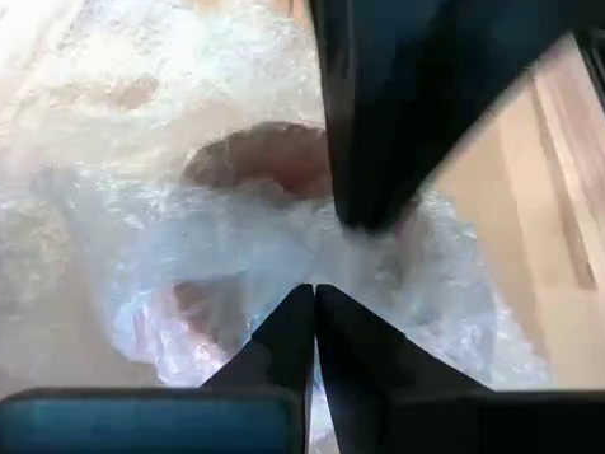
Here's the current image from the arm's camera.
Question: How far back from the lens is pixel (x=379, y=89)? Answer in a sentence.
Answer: It's roughly 9.3 centimeters from the lens.

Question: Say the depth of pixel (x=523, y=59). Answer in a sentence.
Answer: It's about 9.1 centimeters away.

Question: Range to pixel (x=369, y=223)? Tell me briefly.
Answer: Looks like 12.4 centimeters.

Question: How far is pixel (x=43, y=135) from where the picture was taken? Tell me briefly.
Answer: Estimated at 23.1 centimeters.

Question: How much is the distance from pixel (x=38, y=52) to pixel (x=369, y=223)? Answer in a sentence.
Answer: They're about 26.7 centimeters apart.

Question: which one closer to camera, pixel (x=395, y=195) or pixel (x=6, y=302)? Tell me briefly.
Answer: Pixel (x=395, y=195), by the look of it.

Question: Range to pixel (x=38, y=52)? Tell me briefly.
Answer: Estimated at 26.4 centimeters.

